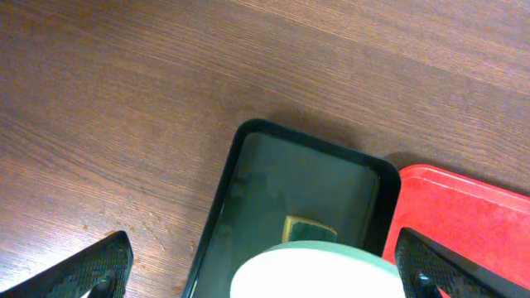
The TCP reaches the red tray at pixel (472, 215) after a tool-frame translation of 10.1 inches to the right, 5.8 inches down and 7.5 inches forward.
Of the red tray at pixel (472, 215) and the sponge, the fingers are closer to the sponge.
